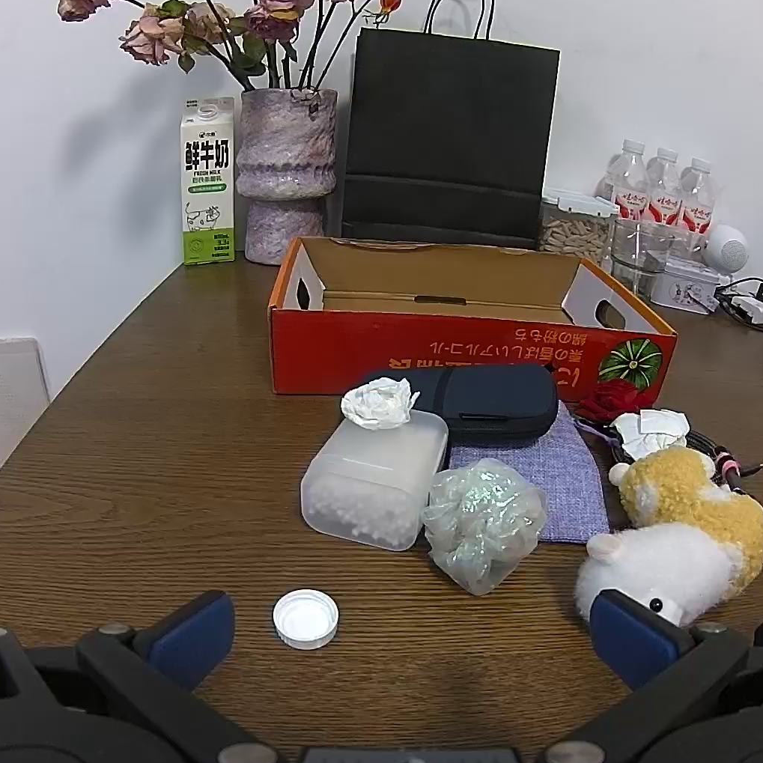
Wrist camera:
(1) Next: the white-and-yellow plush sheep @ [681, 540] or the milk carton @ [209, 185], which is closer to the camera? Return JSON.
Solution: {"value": "white-and-yellow plush sheep"}
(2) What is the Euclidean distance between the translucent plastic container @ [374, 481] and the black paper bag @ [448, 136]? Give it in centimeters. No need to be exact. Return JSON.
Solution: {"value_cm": 54}
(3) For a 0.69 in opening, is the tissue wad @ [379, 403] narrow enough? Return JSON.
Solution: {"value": false}
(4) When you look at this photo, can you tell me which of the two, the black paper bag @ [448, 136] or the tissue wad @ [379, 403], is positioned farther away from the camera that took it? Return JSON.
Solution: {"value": "black paper bag"}
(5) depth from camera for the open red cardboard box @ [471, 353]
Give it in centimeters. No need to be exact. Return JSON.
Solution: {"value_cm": 42}
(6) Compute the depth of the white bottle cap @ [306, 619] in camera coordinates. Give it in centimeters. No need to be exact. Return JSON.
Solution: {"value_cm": 25}
